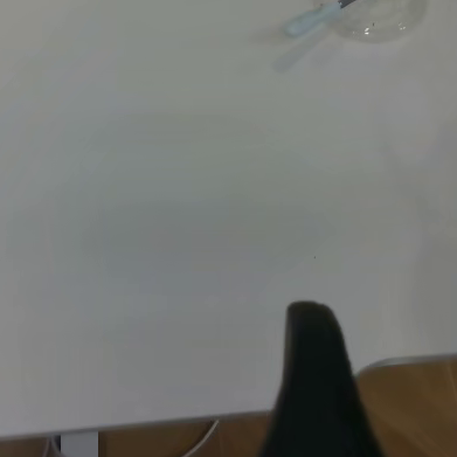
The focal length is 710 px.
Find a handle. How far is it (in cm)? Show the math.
Location: (304, 22)
Opposite edges: (285, 33), (339, 4)
Span in pixels = sqrt((339 - 285)^2 + (33 - 4)^2) = 61 px
True span: about 5.1 cm
Distance from the camera = focal length * true span / span in pixels = 710 * 5.1 / 61 = 59.4 cm
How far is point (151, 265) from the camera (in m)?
0.489
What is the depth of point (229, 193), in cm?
51.1
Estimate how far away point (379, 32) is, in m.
0.570
